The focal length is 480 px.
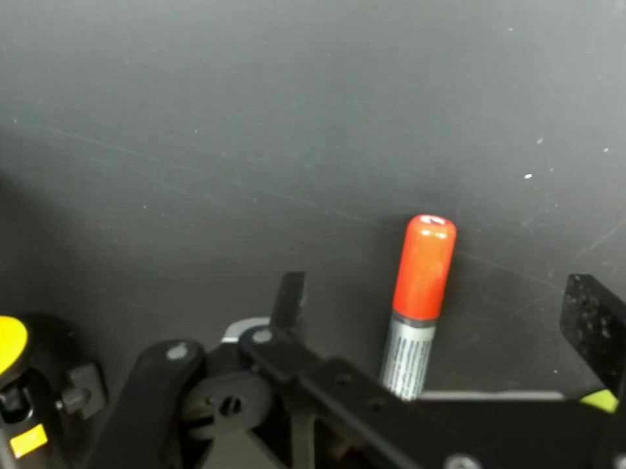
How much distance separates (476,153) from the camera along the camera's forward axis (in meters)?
0.171

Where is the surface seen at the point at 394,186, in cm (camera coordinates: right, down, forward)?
(3.1, -1.8, 17.8)

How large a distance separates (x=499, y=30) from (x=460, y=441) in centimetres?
13.9

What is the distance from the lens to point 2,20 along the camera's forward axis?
6.85 inches

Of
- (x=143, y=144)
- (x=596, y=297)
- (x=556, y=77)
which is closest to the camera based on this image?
(x=596, y=297)

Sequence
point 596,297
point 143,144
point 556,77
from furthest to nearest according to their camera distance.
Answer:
point 143,144
point 556,77
point 596,297

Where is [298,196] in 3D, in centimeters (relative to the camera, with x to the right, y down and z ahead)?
(-0.5, -1.4, 18.2)

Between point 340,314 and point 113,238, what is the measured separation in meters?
0.094

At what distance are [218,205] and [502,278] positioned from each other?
0.114 m

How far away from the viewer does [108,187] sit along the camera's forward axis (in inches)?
7.42

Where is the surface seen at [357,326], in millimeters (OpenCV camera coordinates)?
(19, 38, 196)

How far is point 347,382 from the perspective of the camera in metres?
0.090

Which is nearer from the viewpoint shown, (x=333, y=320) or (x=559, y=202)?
(x=559, y=202)

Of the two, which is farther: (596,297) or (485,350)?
(485,350)

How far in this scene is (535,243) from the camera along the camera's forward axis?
0.587 feet

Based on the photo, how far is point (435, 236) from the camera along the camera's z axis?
16.7cm

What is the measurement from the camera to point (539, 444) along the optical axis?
0.265 ft

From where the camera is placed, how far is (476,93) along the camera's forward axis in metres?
0.165

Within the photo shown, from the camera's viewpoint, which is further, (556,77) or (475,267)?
(475,267)

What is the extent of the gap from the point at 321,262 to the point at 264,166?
4.3cm

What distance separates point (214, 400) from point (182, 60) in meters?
0.118

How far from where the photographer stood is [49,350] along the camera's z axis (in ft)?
0.690

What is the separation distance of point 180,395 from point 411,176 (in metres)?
0.115
